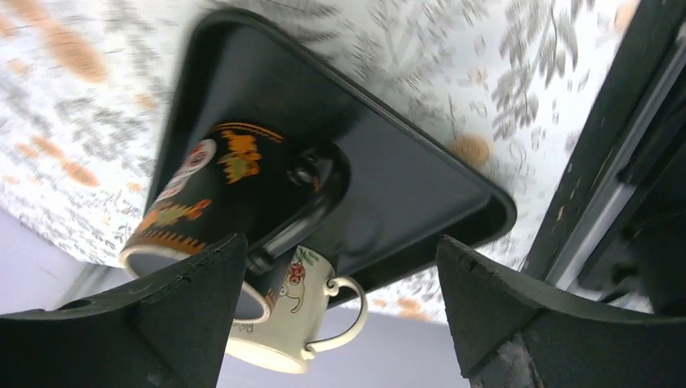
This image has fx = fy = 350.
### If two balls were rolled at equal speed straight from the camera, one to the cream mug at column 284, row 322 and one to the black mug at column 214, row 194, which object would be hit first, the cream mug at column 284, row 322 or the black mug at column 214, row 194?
the black mug

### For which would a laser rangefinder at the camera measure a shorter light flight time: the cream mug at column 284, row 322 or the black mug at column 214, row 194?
the black mug

